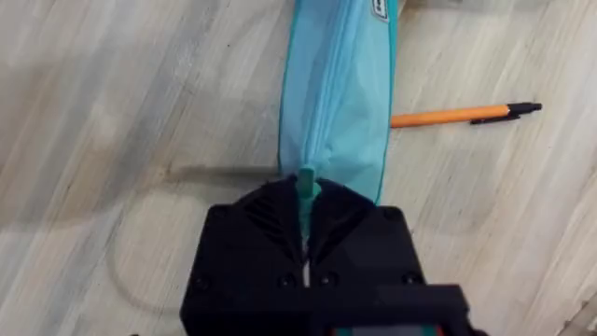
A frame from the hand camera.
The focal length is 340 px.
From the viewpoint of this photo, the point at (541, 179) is 0.31 m away.
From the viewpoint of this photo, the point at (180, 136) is 0.27 m away.
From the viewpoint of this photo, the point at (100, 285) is 0.27 m away.
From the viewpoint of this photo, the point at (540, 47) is 0.31 m away.
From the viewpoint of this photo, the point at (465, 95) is 0.30 m away.
